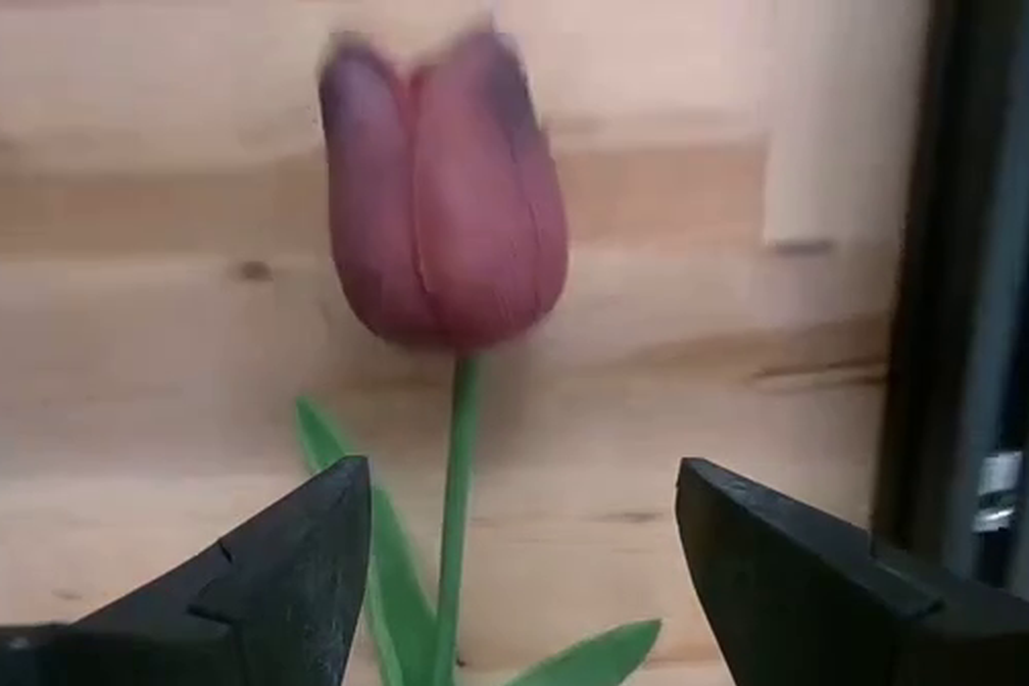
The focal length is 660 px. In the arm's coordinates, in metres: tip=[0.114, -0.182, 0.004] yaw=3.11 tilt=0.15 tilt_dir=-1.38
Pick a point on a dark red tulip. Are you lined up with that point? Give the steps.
Dark red tulip: pixel (444, 194)
Where the gripper would land: (531, 439)
Offset right in the image ≈ -0.013 m
Offset up in the image ≈ 0.046 m
Image right, in the arm's axes = (cos(yaw), sin(yaw)) = (cos(3.11), sin(3.11)) = (-1.000, 0.032)
Image up, in the arm's axes = (-sin(yaw), cos(yaw)) = (-0.032, -1.000)
Move = offset right · image right + offset up · image up = -0.013 · (-1.000, 0.032) + 0.046 · (-0.032, -1.000) = (0.012, -0.046) m
New position = tip + move = (0.114, -0.182) + (0.012, -0.046) = (0.126, -0.228) m
Distance to move = √(0.012² + (-0.046)²) = 0.048 m
Lined up (within 0.02 m)? 0.048 ≥ 0.02, so no
